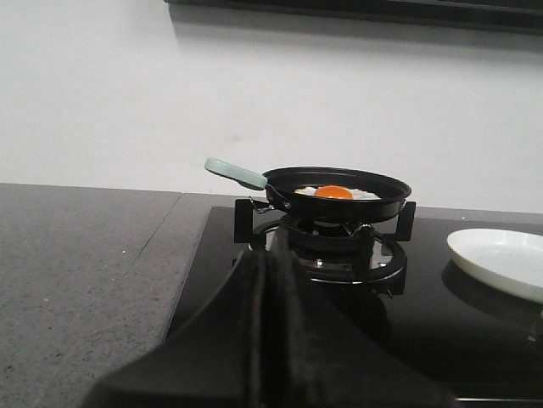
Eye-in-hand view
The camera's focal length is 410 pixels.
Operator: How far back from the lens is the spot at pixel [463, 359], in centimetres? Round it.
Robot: 30 centimetres.
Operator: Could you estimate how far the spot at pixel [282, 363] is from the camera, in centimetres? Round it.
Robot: 7 centimetres.
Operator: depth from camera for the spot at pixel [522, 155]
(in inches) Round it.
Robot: 30 inches.
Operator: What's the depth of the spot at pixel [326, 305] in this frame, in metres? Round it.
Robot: 0.08 metres.
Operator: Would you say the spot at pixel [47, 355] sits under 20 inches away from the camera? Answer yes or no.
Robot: Yes.
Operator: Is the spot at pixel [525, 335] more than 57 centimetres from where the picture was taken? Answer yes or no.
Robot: No.
